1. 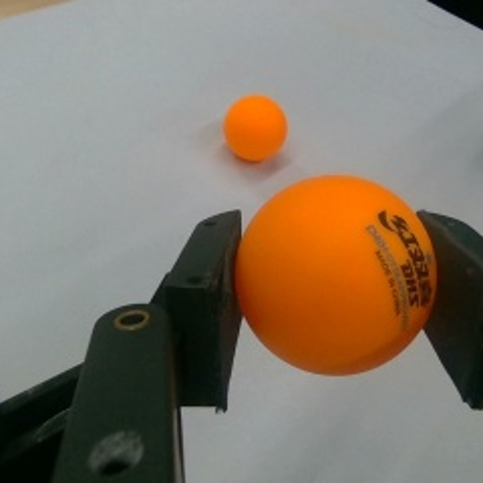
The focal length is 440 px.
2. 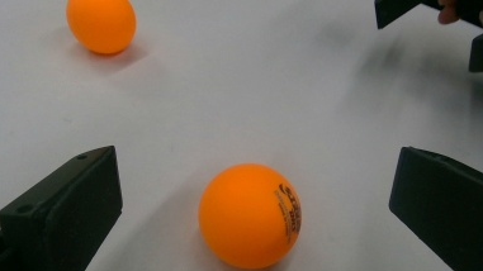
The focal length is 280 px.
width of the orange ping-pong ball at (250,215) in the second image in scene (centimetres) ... 3.7
